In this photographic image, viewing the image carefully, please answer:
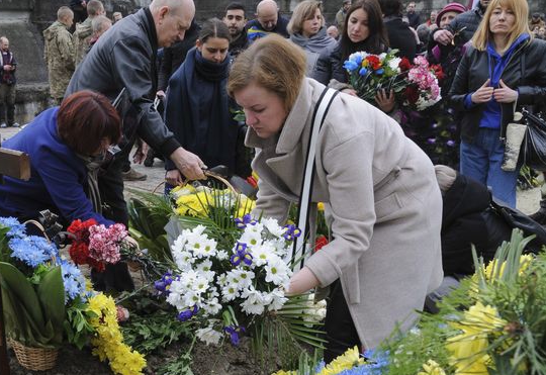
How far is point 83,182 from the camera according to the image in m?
2.78

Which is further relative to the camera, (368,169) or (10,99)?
(10,99)

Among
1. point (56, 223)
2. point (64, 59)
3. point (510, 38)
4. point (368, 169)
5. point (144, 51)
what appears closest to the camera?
point (368, 169)

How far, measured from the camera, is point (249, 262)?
178 cm

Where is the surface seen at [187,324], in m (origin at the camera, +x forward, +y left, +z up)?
(2.53, 0.35, -0.57)

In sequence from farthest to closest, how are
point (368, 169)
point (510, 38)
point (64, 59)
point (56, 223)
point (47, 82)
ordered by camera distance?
point (47, 82)
point (64, 59)
point (510, 38)
point (56, 223)
point (368, 169)

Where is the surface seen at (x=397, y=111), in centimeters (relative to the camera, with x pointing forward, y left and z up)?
(433, -87, 53)

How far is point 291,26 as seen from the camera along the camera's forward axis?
5.34 m

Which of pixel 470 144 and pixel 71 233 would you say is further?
pixel 470 144

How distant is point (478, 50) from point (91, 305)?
3.27 meters

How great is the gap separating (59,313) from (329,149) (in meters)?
1.11

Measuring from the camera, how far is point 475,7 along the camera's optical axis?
5.77 meters

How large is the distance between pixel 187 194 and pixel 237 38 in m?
2.88

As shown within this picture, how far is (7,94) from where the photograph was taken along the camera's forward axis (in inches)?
362

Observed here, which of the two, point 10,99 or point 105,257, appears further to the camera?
point 10,99

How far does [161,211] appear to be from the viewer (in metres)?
3.16

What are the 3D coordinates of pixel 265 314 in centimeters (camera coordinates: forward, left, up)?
(196, 2, -41)

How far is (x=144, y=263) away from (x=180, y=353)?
53cm

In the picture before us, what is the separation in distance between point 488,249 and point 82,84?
7.50 ft

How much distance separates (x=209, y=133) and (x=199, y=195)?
4.10ft

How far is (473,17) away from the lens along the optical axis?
559cm

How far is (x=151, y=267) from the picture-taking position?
2488mm

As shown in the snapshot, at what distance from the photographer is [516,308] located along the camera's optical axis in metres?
0.81
